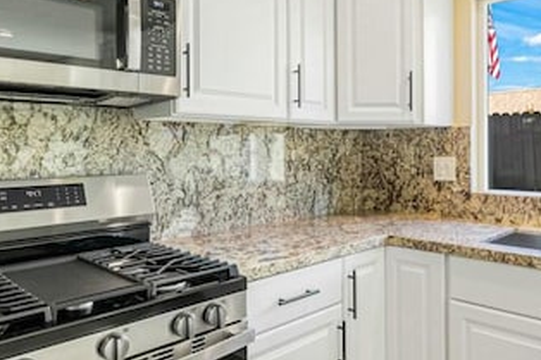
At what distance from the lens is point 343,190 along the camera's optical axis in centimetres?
282

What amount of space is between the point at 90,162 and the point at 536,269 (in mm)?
1585

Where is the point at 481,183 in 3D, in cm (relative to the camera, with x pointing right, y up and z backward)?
(109, -2, -249)

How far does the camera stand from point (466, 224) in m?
2.33

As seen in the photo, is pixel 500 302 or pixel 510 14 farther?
pixel 510 14

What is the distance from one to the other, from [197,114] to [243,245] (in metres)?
0.52

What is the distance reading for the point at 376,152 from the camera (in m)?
2.87

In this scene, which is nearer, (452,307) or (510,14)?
(452,307)

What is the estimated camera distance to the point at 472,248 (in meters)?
1.80

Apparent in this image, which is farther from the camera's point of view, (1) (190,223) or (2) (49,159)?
(1) (190,223)

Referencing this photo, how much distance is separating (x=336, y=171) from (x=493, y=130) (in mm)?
862

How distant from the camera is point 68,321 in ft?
3.81

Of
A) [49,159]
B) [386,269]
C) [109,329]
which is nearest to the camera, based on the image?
[109,329]

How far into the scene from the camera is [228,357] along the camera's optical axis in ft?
4.74

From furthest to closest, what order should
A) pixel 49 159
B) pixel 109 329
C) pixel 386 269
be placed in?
pixel 386 269, pixel 49 159, pixel 109 329

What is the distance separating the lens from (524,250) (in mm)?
1713

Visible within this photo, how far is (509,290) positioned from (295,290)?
2.49 feet

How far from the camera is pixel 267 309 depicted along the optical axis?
65.4 inches

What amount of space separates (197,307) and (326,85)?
1.24m

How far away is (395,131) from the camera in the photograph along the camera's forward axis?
278cm

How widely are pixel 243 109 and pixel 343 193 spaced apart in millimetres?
1109

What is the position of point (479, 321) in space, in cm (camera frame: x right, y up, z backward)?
(78, -52, -182)

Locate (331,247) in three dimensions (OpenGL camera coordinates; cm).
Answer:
(23, -24, -185)
